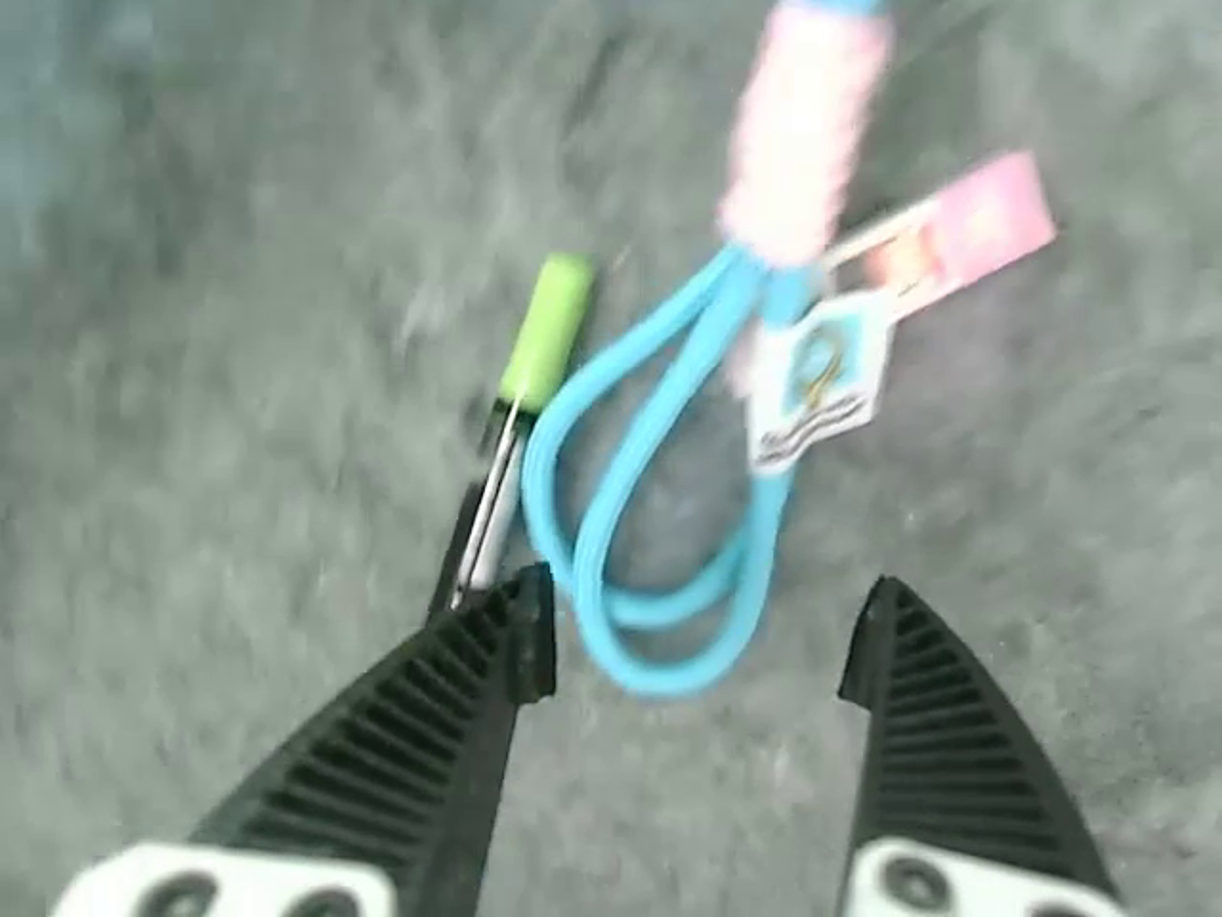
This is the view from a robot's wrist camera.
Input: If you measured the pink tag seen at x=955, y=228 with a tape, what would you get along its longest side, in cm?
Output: It's about 3.2 centimetres long.
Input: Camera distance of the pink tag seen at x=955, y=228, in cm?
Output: I'd estimate 15.2 centimetres.
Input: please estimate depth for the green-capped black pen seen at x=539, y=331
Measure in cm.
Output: About 15.1 centimetres.
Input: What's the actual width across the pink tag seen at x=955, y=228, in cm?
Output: Something like 1.7 centimetres.
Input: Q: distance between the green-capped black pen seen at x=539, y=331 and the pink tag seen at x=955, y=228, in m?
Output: Roughly 0.075 metres in a straight line.
